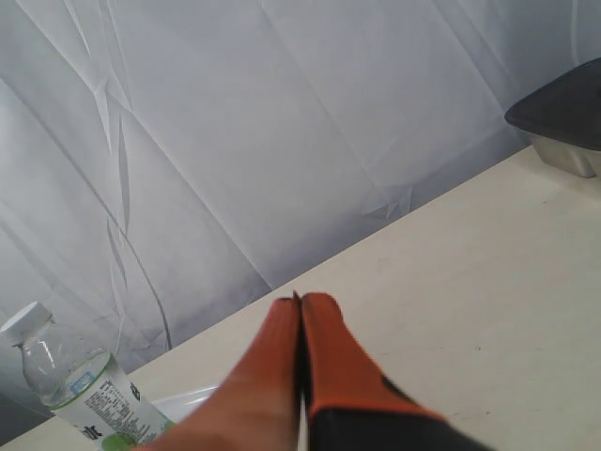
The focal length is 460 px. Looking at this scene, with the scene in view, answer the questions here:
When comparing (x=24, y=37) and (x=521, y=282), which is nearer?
(x=521, y=282)

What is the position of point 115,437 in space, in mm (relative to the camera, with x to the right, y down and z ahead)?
(-177, 221, 450)

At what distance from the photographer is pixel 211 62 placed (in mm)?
693

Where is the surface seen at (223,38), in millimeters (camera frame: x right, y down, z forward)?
(-112, -249, 682)

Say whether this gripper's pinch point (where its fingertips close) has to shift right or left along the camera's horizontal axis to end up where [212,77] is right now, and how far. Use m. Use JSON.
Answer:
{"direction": "left", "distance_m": 0.132}

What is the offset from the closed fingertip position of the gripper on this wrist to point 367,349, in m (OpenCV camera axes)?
(0.070, 0.116, 0.367)

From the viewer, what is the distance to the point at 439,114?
29.41 inches

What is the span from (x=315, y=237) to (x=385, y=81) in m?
0.28

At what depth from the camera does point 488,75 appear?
0.74m

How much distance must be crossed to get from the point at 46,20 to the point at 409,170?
0.59 m

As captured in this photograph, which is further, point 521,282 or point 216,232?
point 216,232

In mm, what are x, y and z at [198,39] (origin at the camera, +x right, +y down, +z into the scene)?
(-147, -245, 681)

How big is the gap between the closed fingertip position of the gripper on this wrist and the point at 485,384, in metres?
0.31

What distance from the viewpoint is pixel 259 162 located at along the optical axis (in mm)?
752

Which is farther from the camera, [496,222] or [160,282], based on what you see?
[160,282]

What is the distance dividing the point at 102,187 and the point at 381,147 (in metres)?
0.46

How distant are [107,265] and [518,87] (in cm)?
73.9

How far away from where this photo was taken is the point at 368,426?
6.4 centimetres

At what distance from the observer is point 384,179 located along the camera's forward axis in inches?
30.52

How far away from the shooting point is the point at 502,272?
0.48m

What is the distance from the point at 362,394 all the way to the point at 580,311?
1.290ft

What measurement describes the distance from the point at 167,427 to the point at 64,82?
19.92 inches

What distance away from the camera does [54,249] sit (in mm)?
777

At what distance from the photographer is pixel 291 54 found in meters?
0.70

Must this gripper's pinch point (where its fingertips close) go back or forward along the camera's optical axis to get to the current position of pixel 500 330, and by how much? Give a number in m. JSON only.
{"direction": "forward", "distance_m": 0.295}
